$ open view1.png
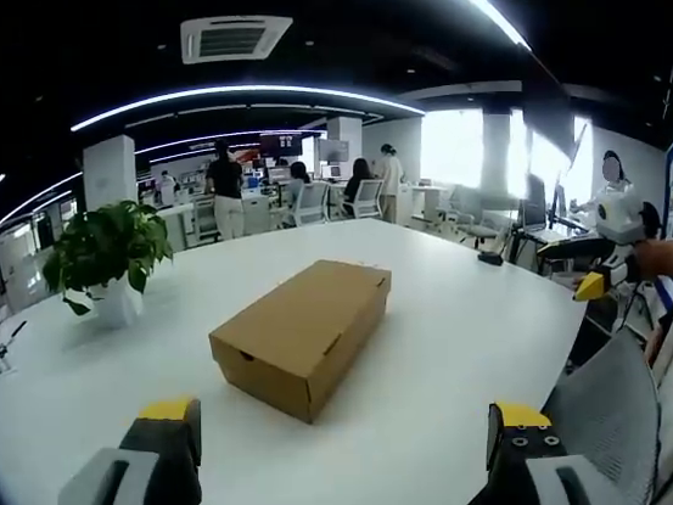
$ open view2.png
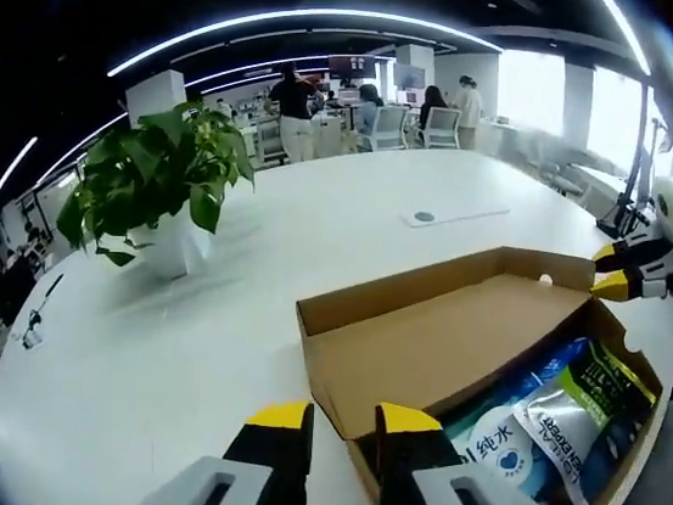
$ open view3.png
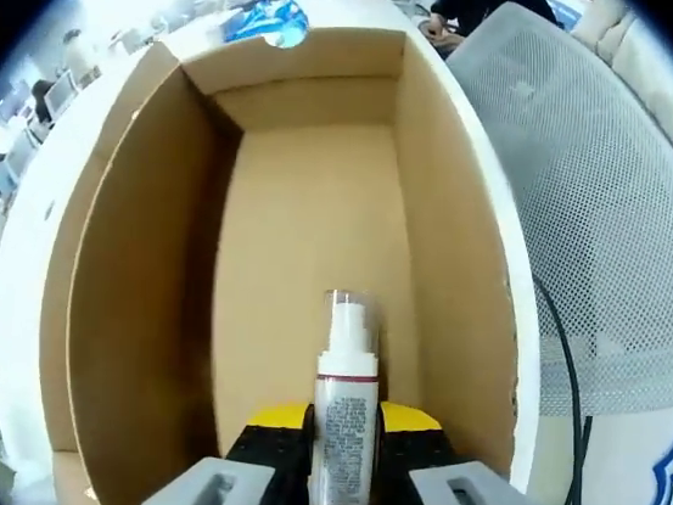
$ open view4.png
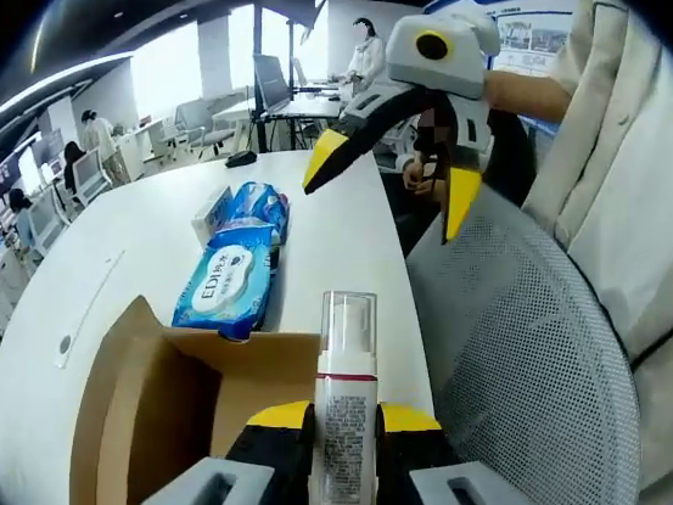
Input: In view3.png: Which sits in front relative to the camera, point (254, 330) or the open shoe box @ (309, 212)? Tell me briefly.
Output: Point (254, 330) is closer.
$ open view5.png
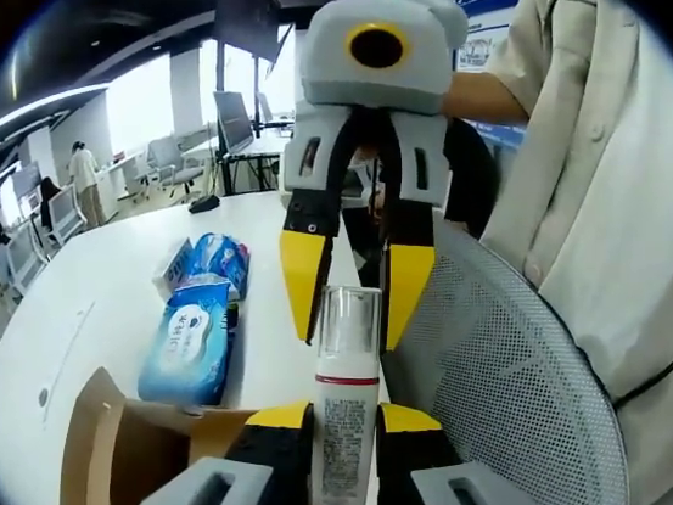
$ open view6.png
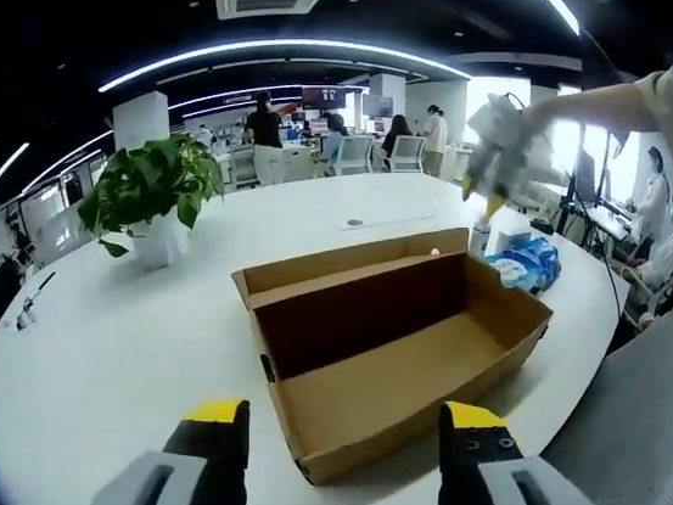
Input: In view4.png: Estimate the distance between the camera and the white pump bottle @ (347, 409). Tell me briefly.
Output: Roughly 3.6 inches.
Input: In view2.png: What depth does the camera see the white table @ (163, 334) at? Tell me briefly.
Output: 11.9 inches, roughly.
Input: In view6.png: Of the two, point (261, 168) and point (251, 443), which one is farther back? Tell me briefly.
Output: Point (261, 168) is further.
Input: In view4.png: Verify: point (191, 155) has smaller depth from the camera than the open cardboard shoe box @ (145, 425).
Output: no
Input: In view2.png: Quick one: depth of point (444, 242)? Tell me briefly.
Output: The camera is 16.6 inches from point (444, 242).
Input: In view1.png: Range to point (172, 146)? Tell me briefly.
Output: Maybe 199.1 inches.
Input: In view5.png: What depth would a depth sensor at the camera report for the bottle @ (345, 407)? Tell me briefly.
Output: The bottle @ (345, 407) sits about 3.6 inches away.
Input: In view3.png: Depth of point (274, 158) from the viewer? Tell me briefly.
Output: I'd estimate 7.3 inches.
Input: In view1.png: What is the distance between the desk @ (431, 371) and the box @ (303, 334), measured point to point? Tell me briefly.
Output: Just about 8.0 inches.
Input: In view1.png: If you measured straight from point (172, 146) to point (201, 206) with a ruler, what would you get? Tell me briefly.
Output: About 157.2 inches apart.
